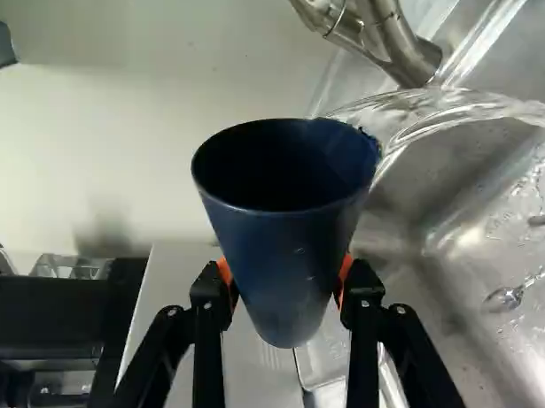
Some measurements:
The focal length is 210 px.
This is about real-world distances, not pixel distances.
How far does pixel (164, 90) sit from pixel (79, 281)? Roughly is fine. 39 centimeters
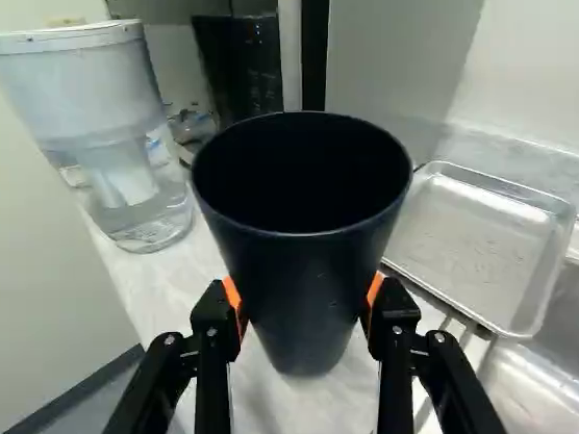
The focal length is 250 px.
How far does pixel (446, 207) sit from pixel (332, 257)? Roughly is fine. 43 centimeters
